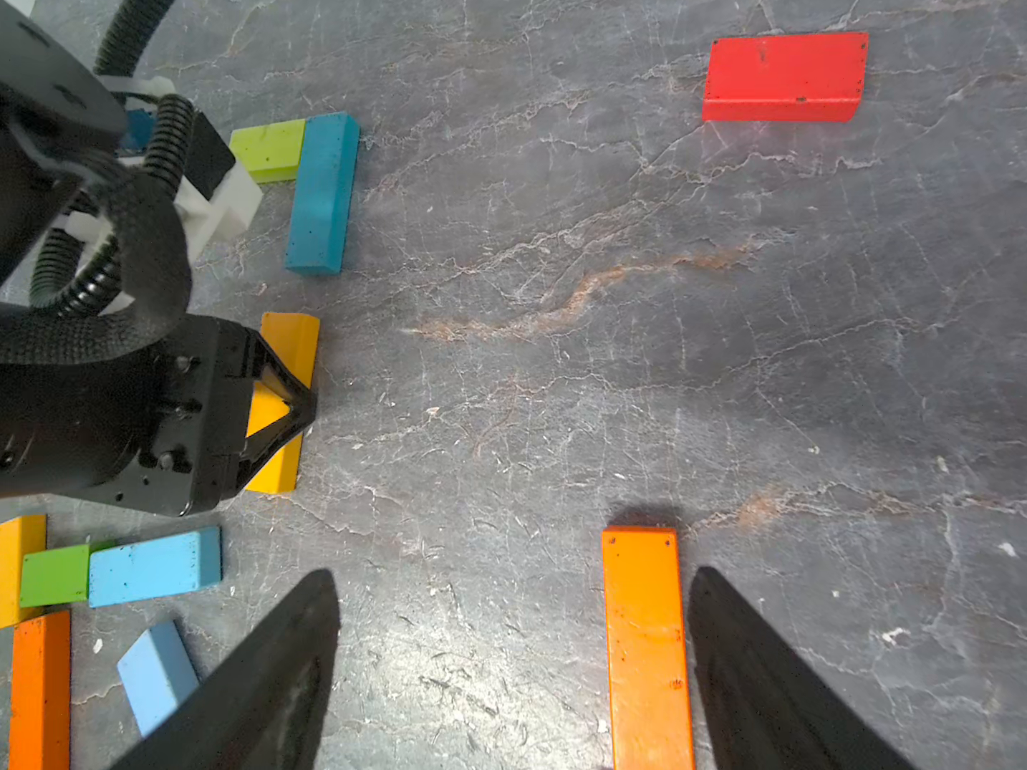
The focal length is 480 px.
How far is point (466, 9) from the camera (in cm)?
28.8
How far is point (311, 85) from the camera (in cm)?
31.9
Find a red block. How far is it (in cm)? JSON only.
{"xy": [795, 77], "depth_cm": 20.5}
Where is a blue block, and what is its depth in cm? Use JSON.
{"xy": [165, 566], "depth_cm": 26.6}
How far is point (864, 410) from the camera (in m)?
0.187
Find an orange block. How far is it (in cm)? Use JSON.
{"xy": [41, 665], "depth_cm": 28.4}
